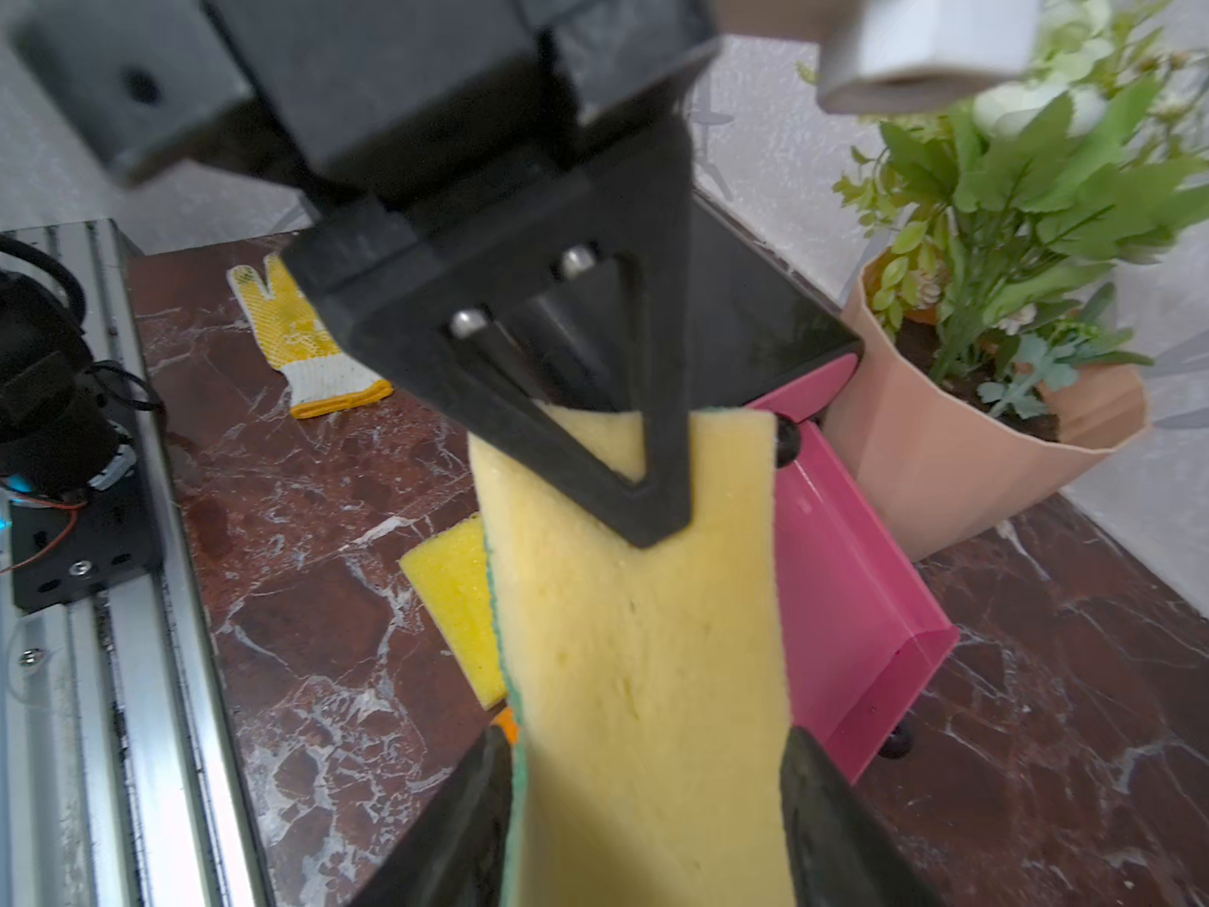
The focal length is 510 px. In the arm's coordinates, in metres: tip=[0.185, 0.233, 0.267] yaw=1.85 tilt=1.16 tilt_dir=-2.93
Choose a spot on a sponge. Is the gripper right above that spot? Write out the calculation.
Sponge: at (639, 628)
Going straight down, the gripper lands at: (636, 760)
Offset right in the image ≈ -0.001 m
Offset up in the image ≈ 0.023 m
Image right, in the arm's axes = (cos(yaw), sin(yaw)) = (cos(1.85), sin(1.85)) = (-0.276, 0.961)
Image up, in the arm's axes = (-sin(yaw), cos(yaw)) = (-0.961, -0.276)
Move = offset right × image right + offset up × image up = -0.001 × (-0.276, 0.961) + 0.023 × (-0.961, -0.276) = (-0.022, -0.007) m
New position = tip + move = (0.185, 0.233) + (-0.022, -0.007) = (0.163, 0.226) m
Length of the move = √((-0.022)² + (-0.007)²) = 0.023 m
Lined up (within 0.02 m)? 0.023 ≥ 0.02, so no
